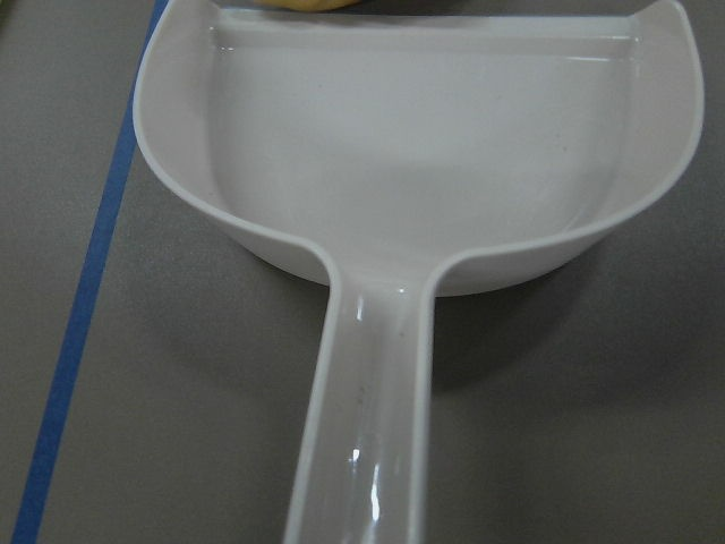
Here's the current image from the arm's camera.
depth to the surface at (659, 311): 20.8 centimetres.
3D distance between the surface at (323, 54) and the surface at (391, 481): 21.0 centimetres.
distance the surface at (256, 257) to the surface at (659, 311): 16.7 centimetres.
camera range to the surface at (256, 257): 23.2 centimetres.
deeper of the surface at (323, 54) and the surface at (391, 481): The surface at (323, 54).
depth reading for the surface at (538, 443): 19.5 centimetres.
